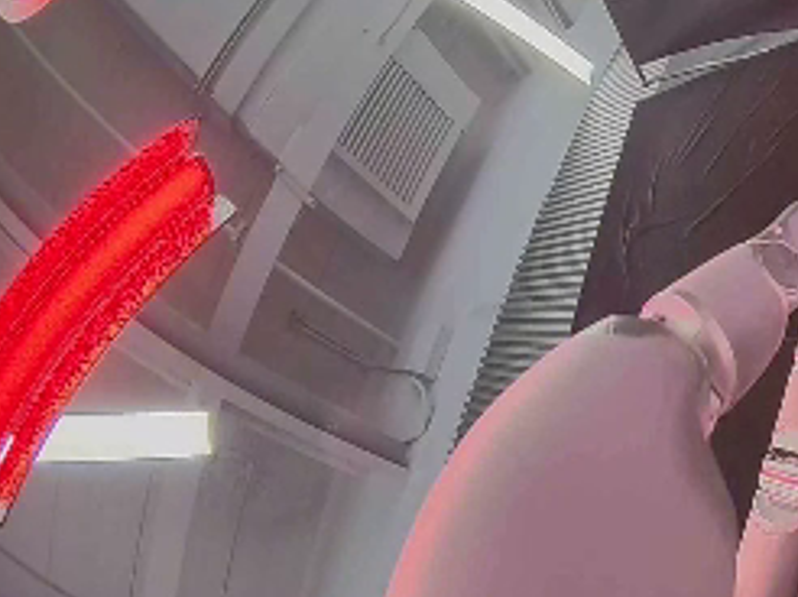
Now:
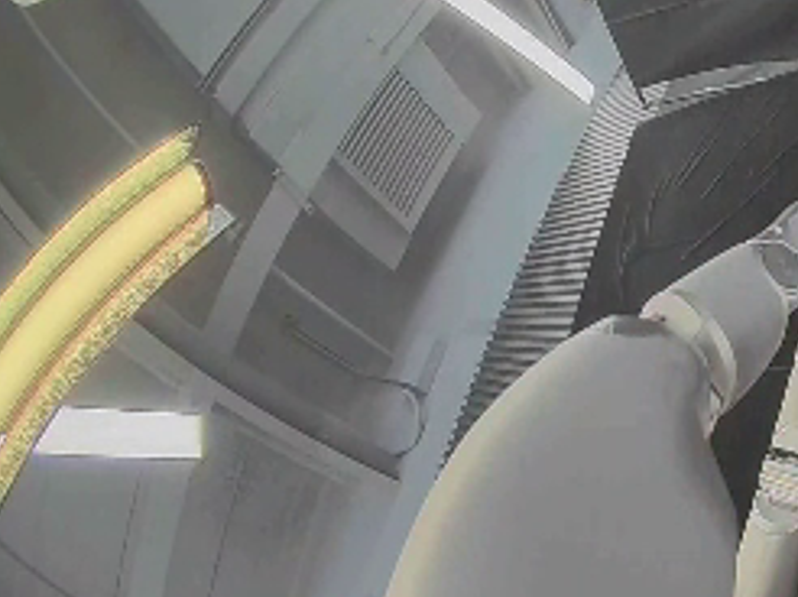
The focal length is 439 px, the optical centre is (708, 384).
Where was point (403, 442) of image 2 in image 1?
[412, 430]
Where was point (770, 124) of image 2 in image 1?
[771, 96]
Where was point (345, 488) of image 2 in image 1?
[356, 478]
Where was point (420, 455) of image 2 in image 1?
[429, 441]
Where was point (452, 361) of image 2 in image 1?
[458, 347]
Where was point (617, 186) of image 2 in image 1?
[619, 165]
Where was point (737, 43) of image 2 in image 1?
[737, 16]
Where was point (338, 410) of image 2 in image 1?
[347, 402]
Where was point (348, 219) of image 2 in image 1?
[350, 211]
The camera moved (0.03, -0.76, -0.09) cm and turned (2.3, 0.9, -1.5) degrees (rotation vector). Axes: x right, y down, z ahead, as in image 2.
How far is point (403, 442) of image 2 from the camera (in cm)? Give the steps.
Match in image 1: (412, 430)
Lens distortion: too large to triangulate
Estimated depth ≈ 129.8 cm
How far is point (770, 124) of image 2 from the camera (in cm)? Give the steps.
Match in image 1: (771, 96)
Lens distortion: too large to triangulate
Estimated depth ≈ 105.3 cm
